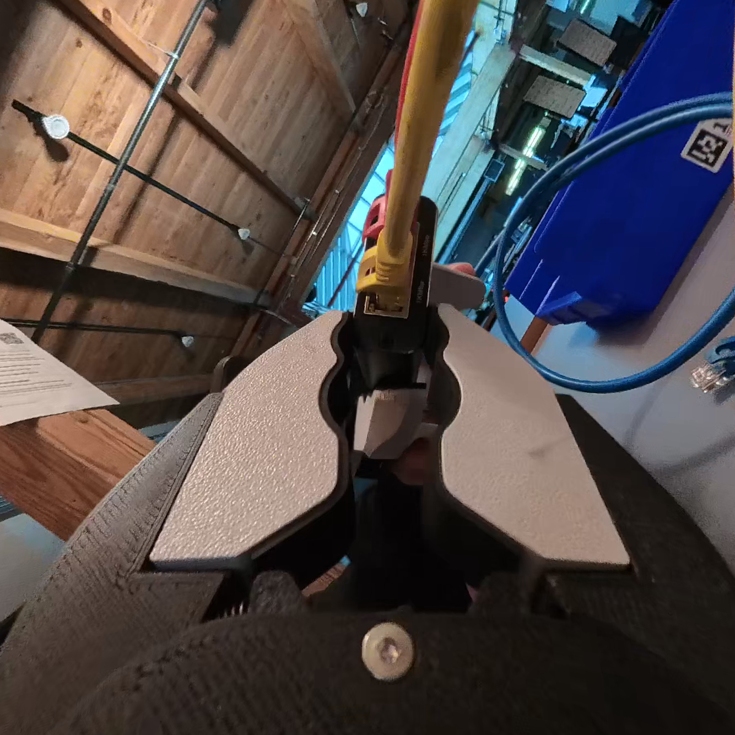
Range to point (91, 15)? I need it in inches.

86.5 inches.

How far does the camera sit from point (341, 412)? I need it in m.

0.108 meters.

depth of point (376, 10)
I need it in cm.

469.2 centimeters.

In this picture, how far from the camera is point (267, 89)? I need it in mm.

3948 millimeters.

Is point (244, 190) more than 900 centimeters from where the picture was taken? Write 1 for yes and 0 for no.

0

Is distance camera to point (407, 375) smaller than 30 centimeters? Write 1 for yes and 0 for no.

1

